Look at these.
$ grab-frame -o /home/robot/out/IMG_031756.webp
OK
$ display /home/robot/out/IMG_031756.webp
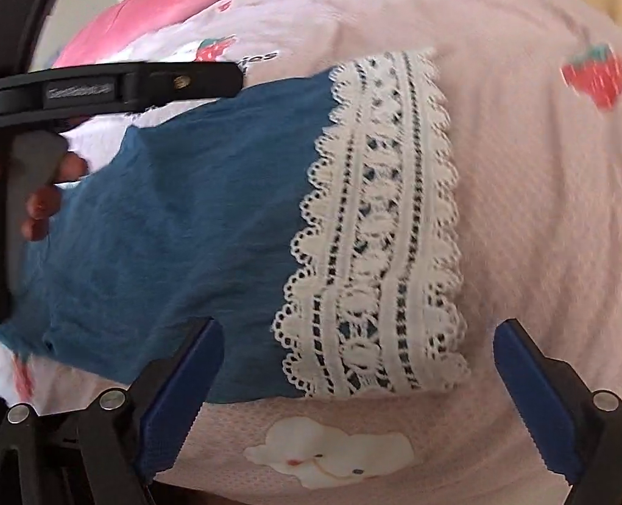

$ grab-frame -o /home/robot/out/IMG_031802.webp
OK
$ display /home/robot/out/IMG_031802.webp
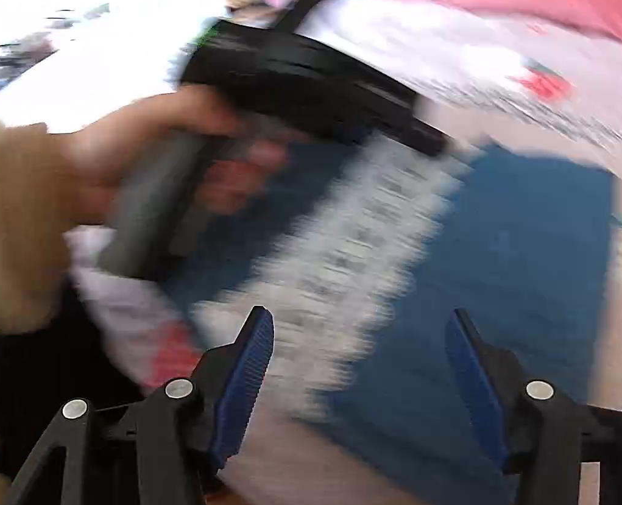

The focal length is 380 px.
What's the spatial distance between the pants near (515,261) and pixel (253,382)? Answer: 13.5cm
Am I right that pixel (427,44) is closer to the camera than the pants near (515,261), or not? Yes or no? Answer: no
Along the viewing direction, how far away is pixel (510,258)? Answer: 16.5cm
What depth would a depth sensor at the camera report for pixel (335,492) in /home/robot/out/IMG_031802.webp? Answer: 15.6cm
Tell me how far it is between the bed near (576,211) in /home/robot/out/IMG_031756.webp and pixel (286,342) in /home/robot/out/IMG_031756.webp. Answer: 13.5cm
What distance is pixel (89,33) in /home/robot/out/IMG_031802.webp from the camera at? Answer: 119.5cm
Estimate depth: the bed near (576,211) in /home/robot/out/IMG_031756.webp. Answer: 13.2cm
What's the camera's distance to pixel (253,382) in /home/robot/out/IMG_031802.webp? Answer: 10.0cm
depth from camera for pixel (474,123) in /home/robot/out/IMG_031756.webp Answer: 18.1cm
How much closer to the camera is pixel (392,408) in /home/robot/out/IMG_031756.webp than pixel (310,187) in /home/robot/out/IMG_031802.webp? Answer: 9.9cm
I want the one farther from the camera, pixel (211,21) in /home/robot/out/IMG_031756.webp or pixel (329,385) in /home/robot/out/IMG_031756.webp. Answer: pixel (211,21) in /home/robot/out/IMG_031756.webp
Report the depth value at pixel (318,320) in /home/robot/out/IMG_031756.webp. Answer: 14.3cm
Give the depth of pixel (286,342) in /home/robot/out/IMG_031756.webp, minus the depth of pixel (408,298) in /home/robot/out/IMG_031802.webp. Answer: -2.6cm
